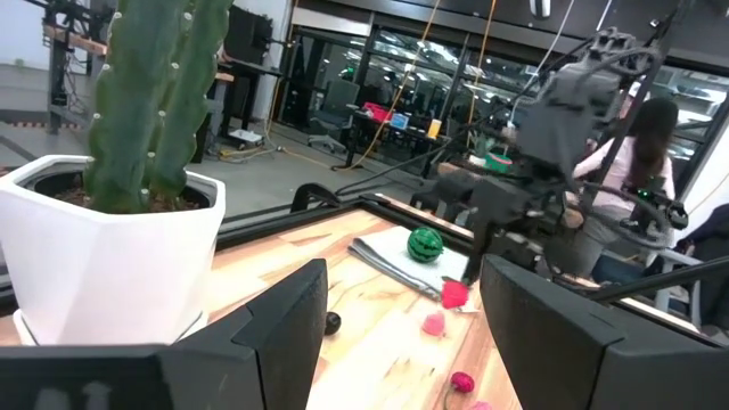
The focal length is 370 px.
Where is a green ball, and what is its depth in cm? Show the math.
Location: (424, 240)
Endpoints: (412, 232), (437, 257)
Size in the image = sqrt((437 - 412)**2 + (257 - 232)**2) = 35 px
Real size ~ 5.9 cm
Depth = focal length * real size / size in the image = 370 * 5.9 / 35 = 62.4 cm
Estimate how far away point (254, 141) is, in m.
4.153
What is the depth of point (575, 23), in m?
3.956
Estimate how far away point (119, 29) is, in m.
0.213
